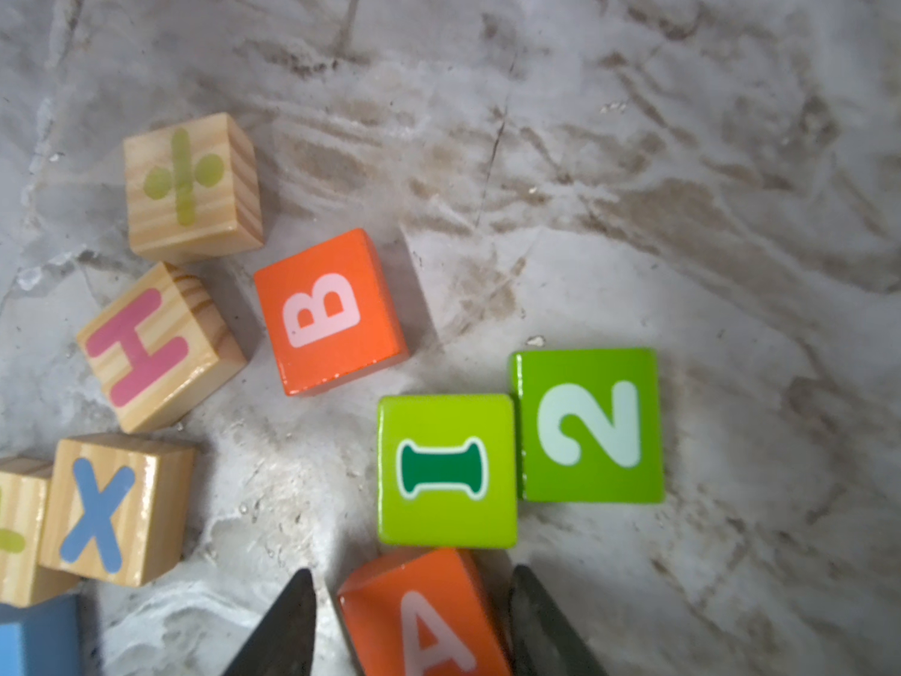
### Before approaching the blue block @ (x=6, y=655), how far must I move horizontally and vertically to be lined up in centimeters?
To center the blue block @ (x=6, y=655) on the tool axis, the gripper moves 10.1 cm to the left and 1.8 cm down.

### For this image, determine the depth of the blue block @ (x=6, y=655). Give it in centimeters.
The blue block @ (x=6, y=655) lies at roughly 10.0 cm from the camera.

